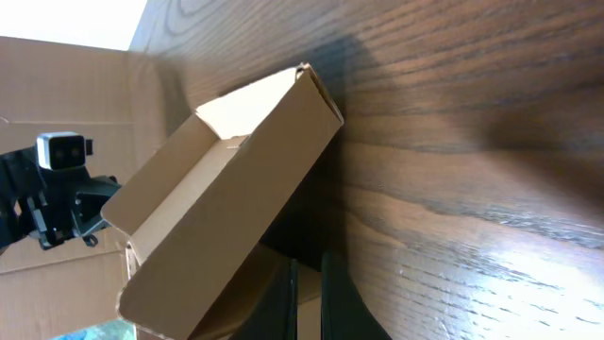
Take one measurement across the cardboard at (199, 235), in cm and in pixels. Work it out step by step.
True span ≈ 13.2 cm
Edges: (122, 317), (330, 99)
Apparent span = √((330 - 122)² + (317 - 99)²) = 301 px
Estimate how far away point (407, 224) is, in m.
0.146
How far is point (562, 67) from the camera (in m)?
0.094
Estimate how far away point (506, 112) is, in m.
0.107
